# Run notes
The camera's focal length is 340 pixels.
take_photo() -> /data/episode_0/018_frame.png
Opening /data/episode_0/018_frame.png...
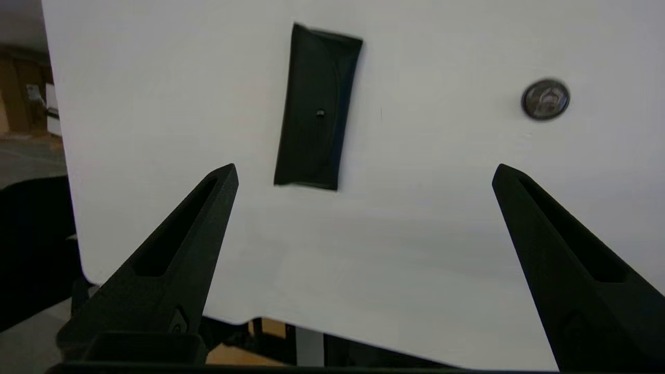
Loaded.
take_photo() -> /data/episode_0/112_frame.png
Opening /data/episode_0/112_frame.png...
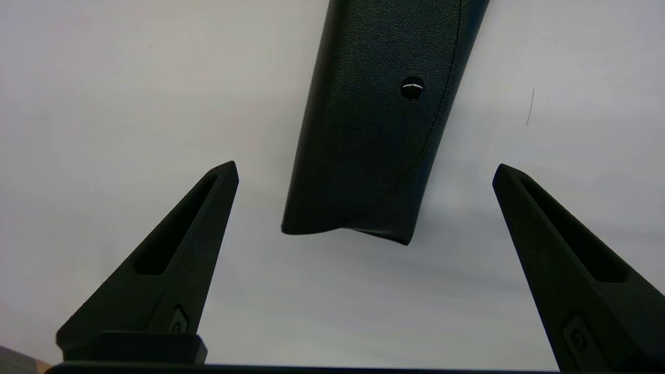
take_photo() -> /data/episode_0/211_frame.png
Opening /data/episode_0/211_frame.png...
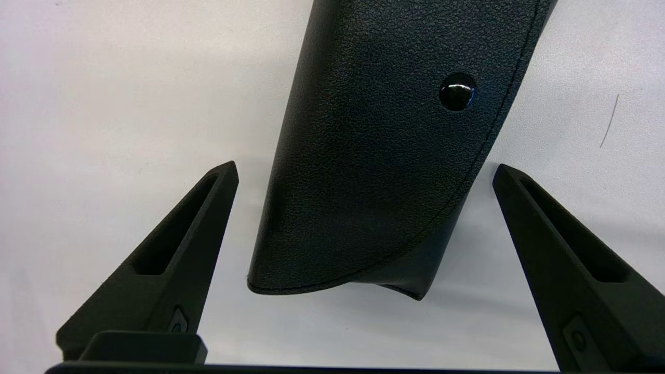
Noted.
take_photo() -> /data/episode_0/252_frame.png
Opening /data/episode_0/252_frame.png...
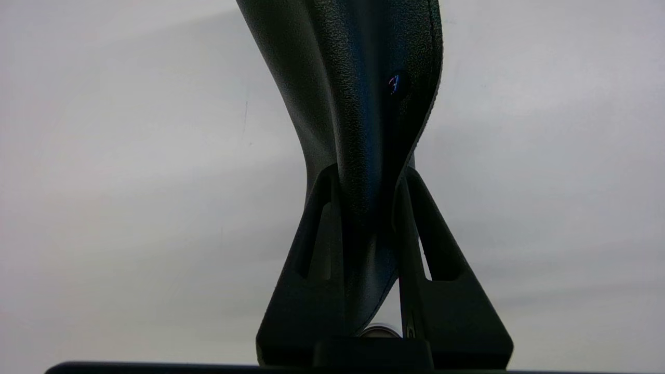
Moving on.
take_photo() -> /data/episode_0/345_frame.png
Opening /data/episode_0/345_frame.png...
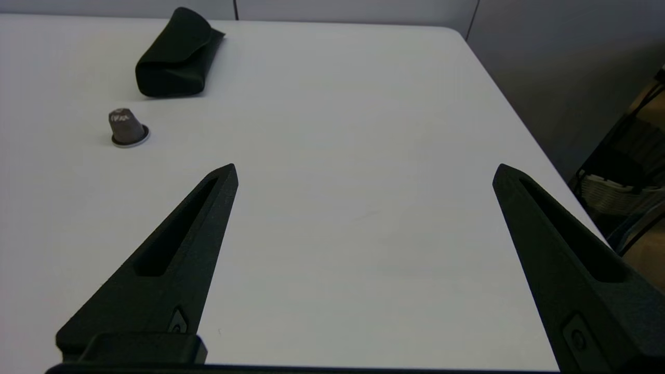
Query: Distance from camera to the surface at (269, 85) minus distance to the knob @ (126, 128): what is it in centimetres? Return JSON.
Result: {"estimate_cm": 10.1}
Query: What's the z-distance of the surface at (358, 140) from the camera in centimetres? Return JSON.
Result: {"estimate_cm": 34.5}
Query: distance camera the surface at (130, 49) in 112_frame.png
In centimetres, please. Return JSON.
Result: {"estimate_cm": 23.9}
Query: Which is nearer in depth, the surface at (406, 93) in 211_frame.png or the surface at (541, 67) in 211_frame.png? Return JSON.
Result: {"estimate": "surface at (406, 93) in 211_frame.png"}
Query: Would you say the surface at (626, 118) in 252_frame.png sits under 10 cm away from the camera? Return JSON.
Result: {"estimate": false}
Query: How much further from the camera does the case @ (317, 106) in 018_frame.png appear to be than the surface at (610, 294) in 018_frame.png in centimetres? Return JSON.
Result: {"estimate_cm": 27.7}
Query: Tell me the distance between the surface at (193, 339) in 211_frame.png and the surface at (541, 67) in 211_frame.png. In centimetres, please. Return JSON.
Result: {"estimate_cm": 14.5}
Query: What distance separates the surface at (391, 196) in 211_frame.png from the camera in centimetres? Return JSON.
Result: {"estimate_cm": 11.0}
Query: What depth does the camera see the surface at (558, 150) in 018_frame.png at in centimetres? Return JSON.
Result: {"estimate_cm": 29.6}
